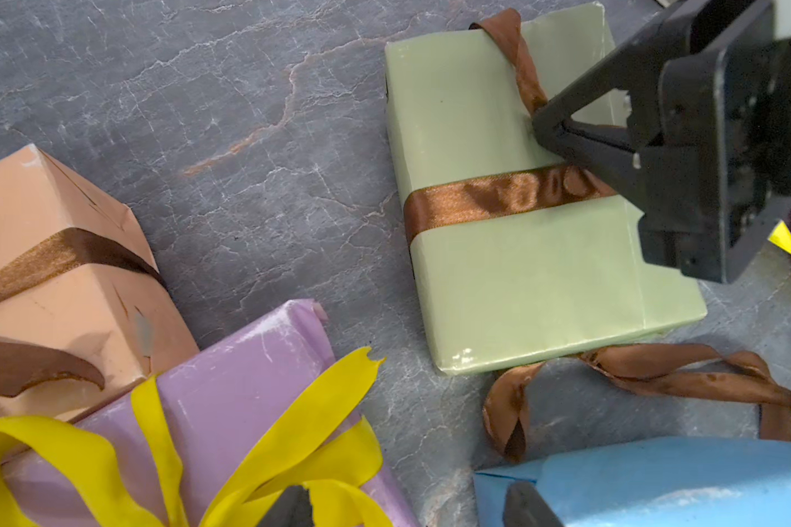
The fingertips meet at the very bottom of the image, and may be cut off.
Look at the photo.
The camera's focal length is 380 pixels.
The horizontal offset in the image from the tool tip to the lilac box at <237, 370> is 65 millimetres left.
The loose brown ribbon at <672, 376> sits 219 millimetres from the gripper's fingertips.
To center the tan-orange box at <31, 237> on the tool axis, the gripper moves 166 millimetres left and 33 millimetres up.
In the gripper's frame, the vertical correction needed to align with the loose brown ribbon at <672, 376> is 60 millimetres down.
